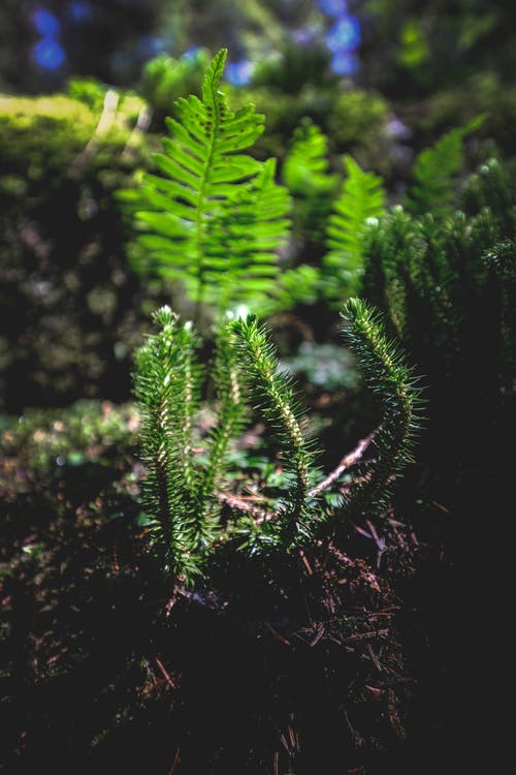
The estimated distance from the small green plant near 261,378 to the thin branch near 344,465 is 5.4cm.
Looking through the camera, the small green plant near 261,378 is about 14.7cm away.
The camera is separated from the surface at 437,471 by 18.3cm.
